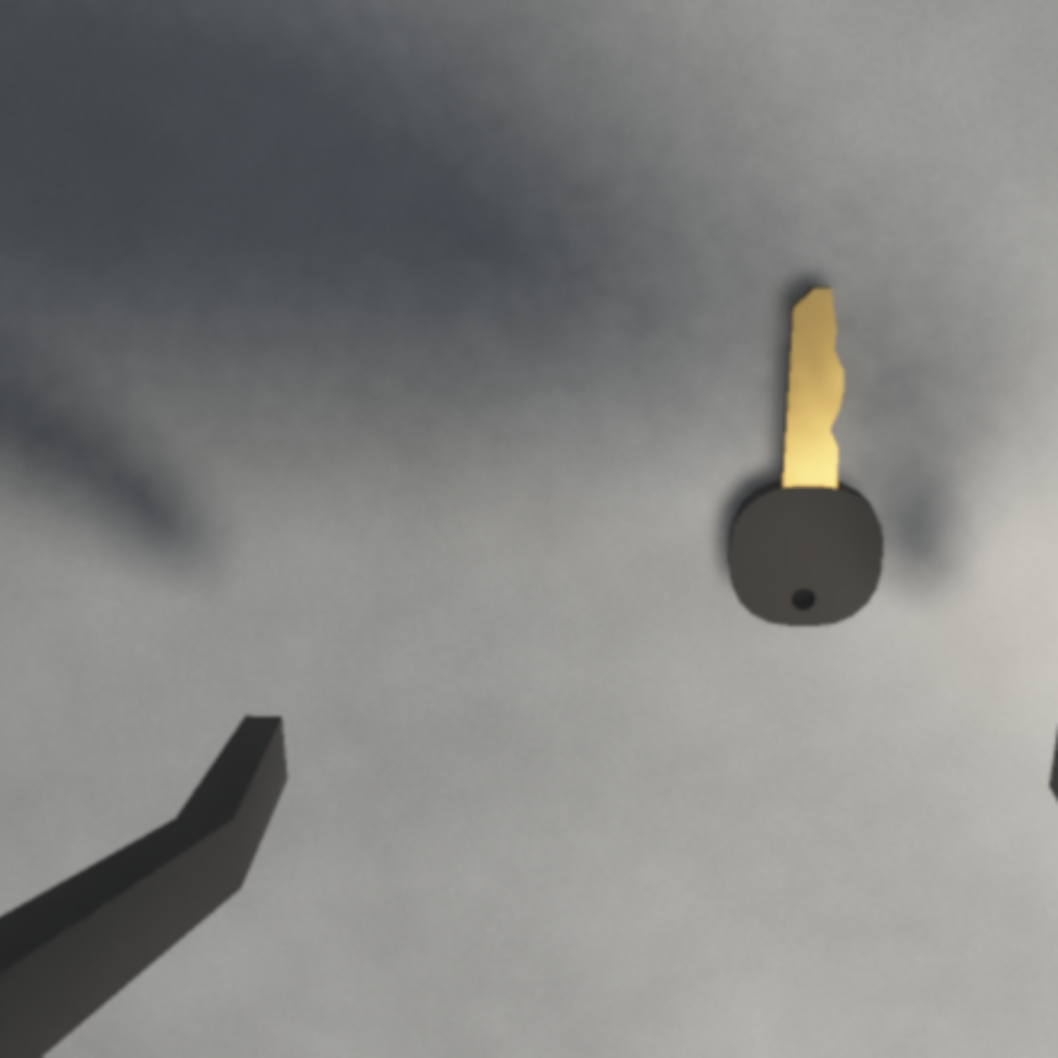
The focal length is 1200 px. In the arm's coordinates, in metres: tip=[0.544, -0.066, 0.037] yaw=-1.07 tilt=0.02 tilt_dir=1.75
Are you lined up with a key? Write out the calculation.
Key: pixel (808, 499)
Where the gripper would land: (663, 637)
Gap right in the image ≈ 0.022 m
Gap up in the image ≈ 0.026 m
Image right, in the arm's axes = (cos(yaw), sin(yaw)) = (cos(-1.07), sin(-1.07)) = (0.480, -0.877)
Image up, in the arm's axes = (-sin(yaw), cos(yaw)) = (0.877, 0.480)
Move = gap right × image right + gap up × image up = 0.022 × (0.480, -0.877) + 0.026 × (0.877, 0.480) = (0.033, -0.007) m
New position = tip + move = (0.544, -0.066) + (0.033, -0.007) = (0.577, -0.073) m
Length of the move = √(0.033² + (-0.007)²) = 0.034 m
Lined up (within 0.02 m)? 0.034 ≥ 0.02, so no
